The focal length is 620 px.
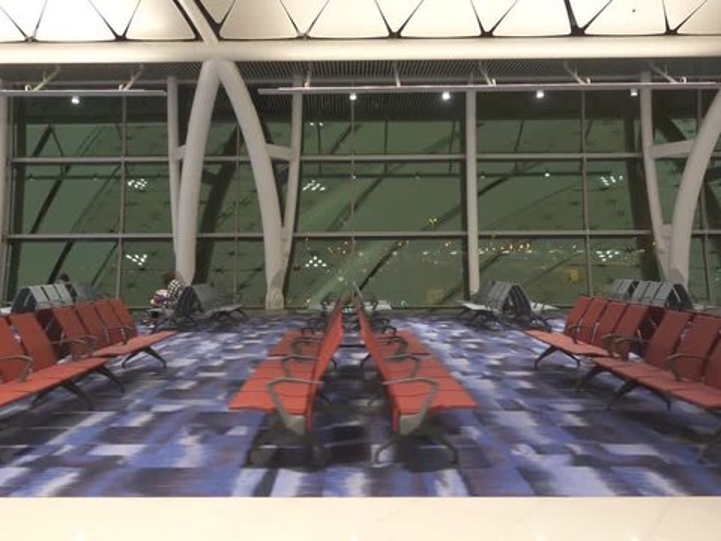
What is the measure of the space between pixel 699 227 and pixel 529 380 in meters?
12.4

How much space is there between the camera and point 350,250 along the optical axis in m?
16.8

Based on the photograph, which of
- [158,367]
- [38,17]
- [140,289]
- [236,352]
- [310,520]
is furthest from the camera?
[140,289]

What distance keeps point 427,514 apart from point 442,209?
14.2 m

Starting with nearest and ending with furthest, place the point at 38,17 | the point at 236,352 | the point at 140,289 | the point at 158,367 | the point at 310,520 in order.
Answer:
the point at 310,520
the point at 158,367
the point at 236,352
the point at 38,17
the point at 140,289

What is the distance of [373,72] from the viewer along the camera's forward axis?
650 inches

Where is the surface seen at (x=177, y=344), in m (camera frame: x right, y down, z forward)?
(-3.07, 1.25, 10.28)

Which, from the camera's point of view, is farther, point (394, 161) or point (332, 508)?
point (394, 161)

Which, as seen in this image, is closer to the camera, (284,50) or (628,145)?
(284,50)

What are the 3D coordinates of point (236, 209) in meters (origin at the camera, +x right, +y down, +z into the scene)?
(-3.39, -1.66, 16.77)

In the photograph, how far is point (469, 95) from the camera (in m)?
16.6

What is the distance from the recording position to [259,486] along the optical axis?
140 inches

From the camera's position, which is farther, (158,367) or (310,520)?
(158,367)

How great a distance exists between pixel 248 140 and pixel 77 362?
380 inches

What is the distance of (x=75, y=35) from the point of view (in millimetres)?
12851

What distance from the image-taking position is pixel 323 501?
3301 mm

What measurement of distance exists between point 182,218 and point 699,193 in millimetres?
12884

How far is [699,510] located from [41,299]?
998 centimetres

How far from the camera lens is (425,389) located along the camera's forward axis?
449cm

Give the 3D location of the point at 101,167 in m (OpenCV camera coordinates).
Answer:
(-7.18, -2.85, 16.84)

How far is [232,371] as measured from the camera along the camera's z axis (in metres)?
7.60

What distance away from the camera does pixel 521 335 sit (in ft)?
37.0

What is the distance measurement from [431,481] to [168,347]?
7.17 metres
